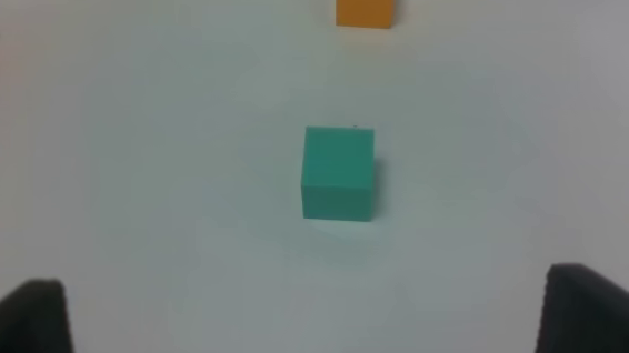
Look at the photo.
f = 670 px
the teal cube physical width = 0.042m
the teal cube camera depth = 0.387m
